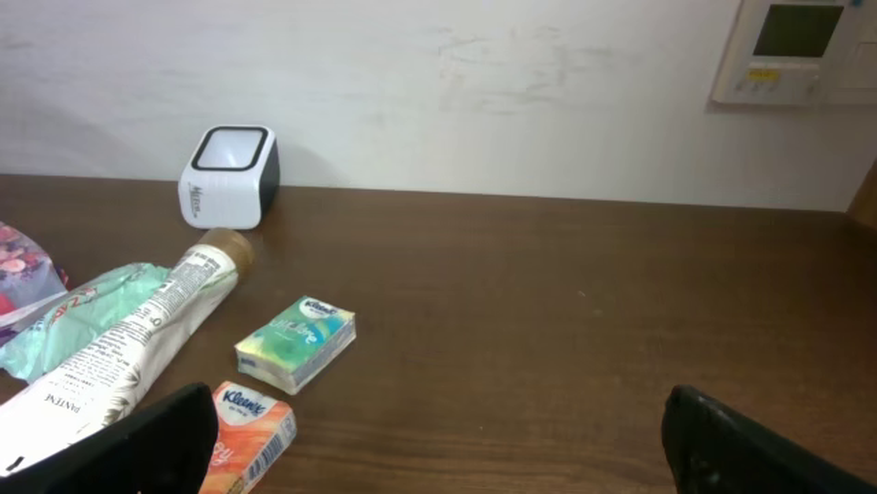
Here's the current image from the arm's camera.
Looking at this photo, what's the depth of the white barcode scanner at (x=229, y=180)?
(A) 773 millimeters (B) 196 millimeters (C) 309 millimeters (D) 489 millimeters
D
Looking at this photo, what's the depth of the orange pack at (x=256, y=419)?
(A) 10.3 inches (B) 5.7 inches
A
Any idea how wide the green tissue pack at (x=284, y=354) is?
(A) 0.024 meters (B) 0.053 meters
B
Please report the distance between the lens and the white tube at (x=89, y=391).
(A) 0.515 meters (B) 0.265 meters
B
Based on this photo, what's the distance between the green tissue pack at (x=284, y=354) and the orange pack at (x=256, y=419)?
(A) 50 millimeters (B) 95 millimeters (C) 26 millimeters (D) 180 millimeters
A
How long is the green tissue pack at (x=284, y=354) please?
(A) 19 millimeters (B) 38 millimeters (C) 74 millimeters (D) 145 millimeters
C
